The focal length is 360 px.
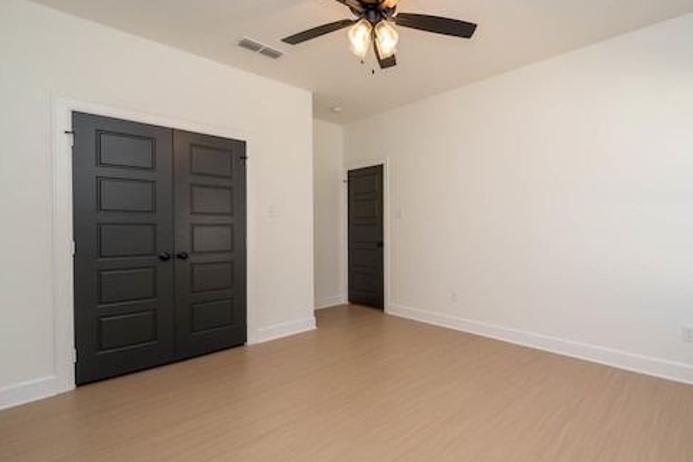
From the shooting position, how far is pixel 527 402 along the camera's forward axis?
2.54 metres

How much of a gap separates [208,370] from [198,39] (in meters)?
2.94

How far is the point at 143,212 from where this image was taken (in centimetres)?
332

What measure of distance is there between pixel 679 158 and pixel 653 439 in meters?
2.09

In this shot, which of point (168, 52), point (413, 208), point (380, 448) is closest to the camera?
point (380, 448)

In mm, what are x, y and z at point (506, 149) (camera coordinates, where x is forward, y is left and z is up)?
(3746, -1782, 911)

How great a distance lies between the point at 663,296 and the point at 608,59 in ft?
6.91

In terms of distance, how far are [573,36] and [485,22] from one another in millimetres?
901

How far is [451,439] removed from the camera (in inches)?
85.2

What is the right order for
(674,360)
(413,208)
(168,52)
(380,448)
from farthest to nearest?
(413,208) > (168,52) > (674,360) > (380,448)

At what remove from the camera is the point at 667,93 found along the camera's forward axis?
262 cm

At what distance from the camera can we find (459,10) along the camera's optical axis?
2.54 m

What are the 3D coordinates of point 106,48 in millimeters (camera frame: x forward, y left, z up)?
(3084, 1985, 1540)

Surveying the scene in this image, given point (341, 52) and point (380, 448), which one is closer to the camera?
point (380, 448)

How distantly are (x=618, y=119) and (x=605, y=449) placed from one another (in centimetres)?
260

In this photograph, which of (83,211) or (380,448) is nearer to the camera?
(380,448)

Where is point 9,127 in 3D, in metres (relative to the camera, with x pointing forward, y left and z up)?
(2.76, 2.41, 0.76)

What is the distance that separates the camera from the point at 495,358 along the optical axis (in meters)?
3.34

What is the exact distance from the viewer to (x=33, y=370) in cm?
291

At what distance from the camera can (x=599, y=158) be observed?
3038mm

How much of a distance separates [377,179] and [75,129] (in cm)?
348

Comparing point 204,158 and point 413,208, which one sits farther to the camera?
point 413,208

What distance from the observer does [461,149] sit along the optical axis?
4.18 m
